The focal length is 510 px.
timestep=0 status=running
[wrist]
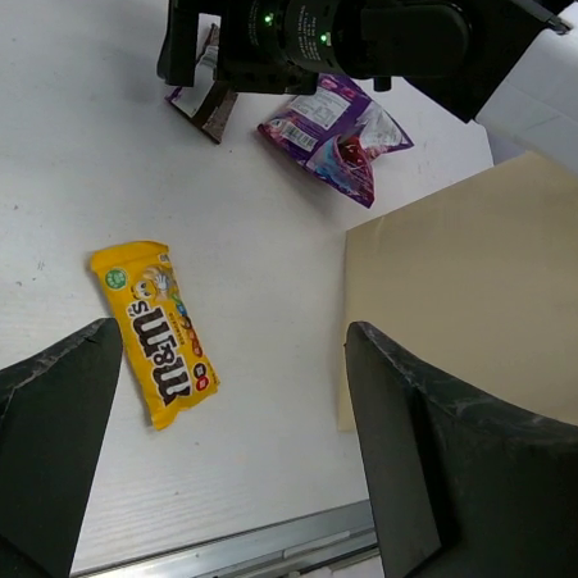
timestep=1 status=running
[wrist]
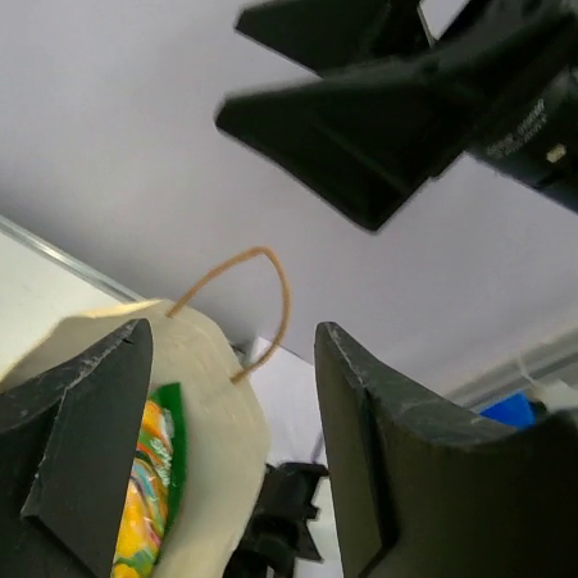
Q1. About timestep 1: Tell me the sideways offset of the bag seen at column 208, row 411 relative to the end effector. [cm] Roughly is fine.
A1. 3 cm left.

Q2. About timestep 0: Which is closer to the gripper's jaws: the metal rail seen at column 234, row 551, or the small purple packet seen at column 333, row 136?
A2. The metal rail.

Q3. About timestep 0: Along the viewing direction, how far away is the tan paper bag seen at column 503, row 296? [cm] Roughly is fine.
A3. ~35 cm.

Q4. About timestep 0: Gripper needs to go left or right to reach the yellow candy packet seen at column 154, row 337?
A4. Left.

